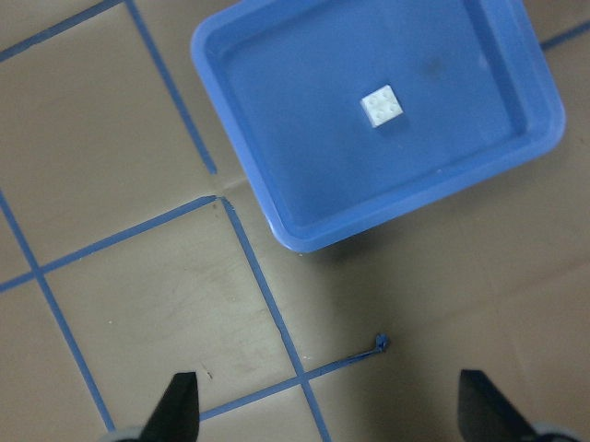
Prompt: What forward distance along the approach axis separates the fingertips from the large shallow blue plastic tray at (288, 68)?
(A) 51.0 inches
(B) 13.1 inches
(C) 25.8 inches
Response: (B) 13.1 inches

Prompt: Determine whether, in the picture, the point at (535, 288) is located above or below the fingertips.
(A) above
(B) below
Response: (A) above

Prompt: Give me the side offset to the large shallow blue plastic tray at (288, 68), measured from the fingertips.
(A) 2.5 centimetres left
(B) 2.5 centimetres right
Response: (A) 2.5 centimetres left

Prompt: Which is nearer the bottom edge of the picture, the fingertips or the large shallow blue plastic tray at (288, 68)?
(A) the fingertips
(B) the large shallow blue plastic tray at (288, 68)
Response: (A) the fingertips

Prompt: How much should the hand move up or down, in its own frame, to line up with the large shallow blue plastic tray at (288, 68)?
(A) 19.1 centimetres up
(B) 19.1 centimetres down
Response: (A) 19.1 centimetres up

